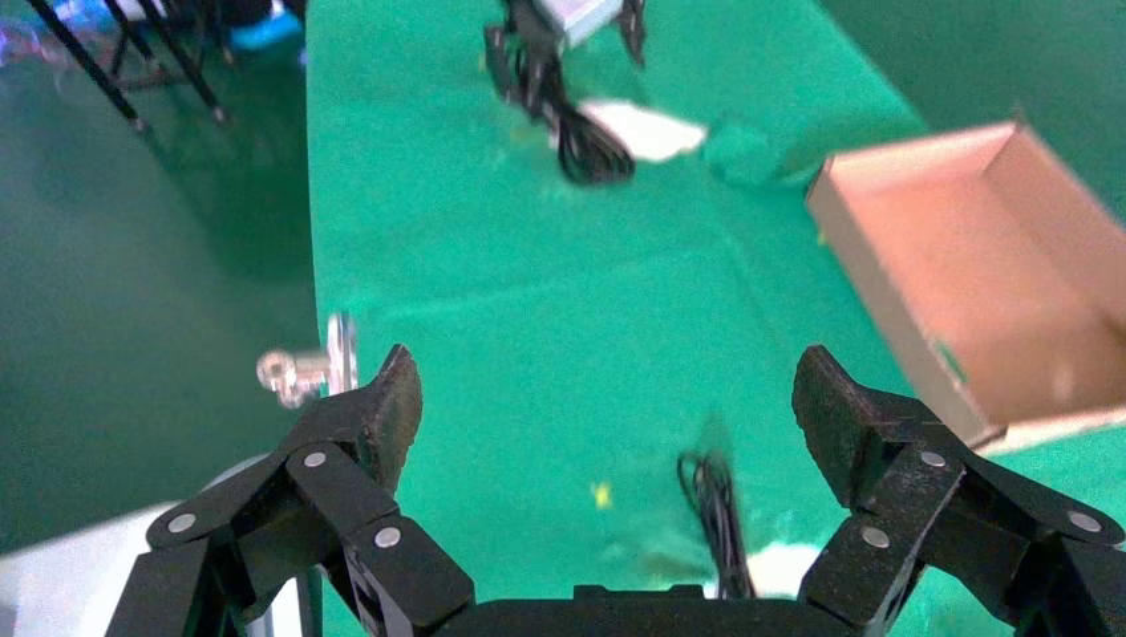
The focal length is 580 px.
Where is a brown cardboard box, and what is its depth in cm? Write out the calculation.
Position in the image: (979, 244)
Edge pixels: (920, 139), (1088, 428)
Apparent span = sqrt((1088 - 920)**2 + (428 - 139)**2) = 334 px
Physical span ~ 24.8 cm
Distance from the camera = focal length * physical span / apparent span = 580 * 24.8 / 334 = 43.1 cm
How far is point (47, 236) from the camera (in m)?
1.326
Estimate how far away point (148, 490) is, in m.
1.007
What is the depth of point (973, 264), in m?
0.462
